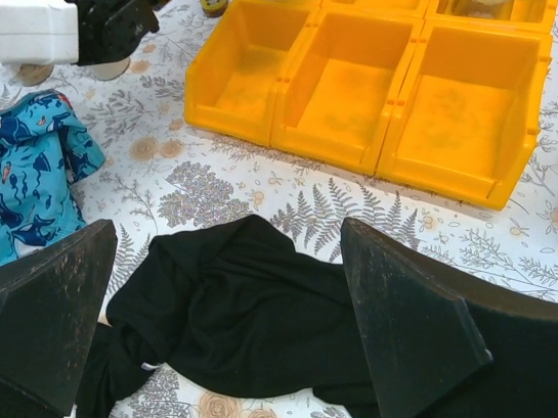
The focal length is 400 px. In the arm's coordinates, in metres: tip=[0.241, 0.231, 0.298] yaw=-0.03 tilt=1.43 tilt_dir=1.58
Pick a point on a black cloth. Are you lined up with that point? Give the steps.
Black cloth: at (247, 315)
Going straight down, the gripper lands at: (300, 344)
Error right in the image ≈ -0.049 m
Error up in the image ≈ 0.028 m
Image right, in the arm's axes = (cos(yaw), sin(yaw)) = (cos(-0.03), sin(-0.03)) = (1.000, -0.030)
Image up, in the arm's axes = (-sin(yaw), cos(yaw)) = (0.030, 1.000)
Move = error right * image right + error up * image up = -0.049 * (1.000, -0.030) + 0.028 * (0.030, 1.000) = (-0.048, 0.029) m
New position = tip + move = (0.241, 0.231) + (-0.048, 0.029) = (0.193, 0.260) m
Length of the move = sqrt((-0.048)^2 + 0.029^2) = 0.056 m
Lined up (within 0.02 m)? 0.056 >= 0.02, so no
